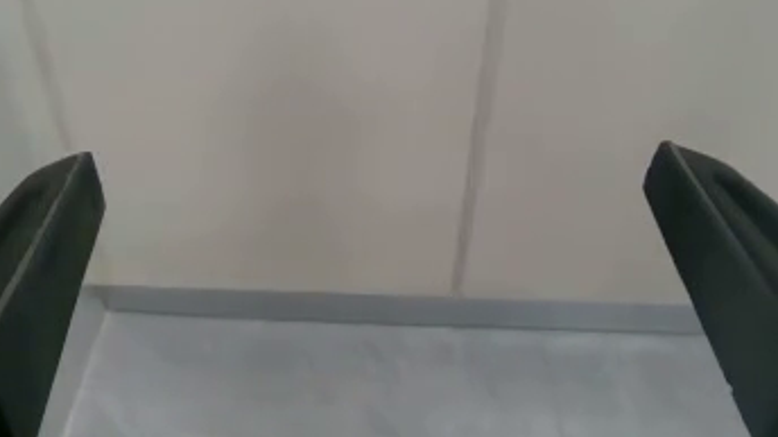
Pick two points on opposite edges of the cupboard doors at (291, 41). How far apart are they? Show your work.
Actual size ≈ 37.2 cm
Opposite edges: (50, 41), (482, 41)
Apparent size = 482 − 50 = 432 px
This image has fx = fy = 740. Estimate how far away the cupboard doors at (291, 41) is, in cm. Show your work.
Distance = focal length × actual size ÷ apparent size = 740 × 37.2 ÷ 432 = 63.7 cm
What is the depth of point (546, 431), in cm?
80.5
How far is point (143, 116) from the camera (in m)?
0.682
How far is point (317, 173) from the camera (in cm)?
71.3
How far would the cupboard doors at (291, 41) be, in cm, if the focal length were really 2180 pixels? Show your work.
Distance = focal length × actual size ÷ apparent size = 2180 × 37.2 ÷ 432 = 187.7 cm
